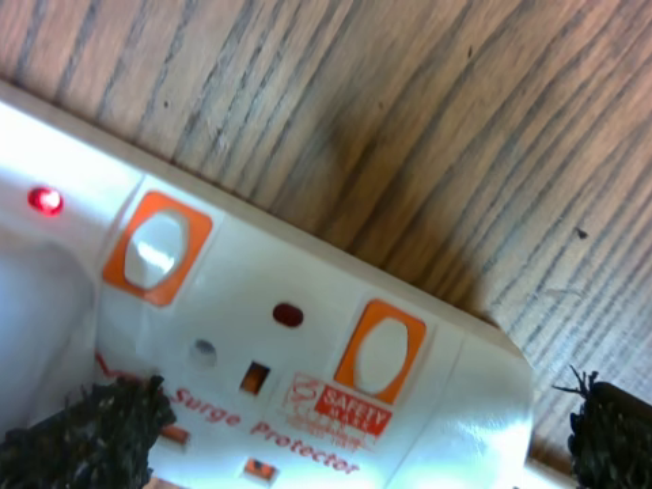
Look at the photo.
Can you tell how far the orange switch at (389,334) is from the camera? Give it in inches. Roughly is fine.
4in

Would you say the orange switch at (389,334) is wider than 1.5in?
No

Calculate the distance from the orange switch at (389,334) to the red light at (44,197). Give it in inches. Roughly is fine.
3in

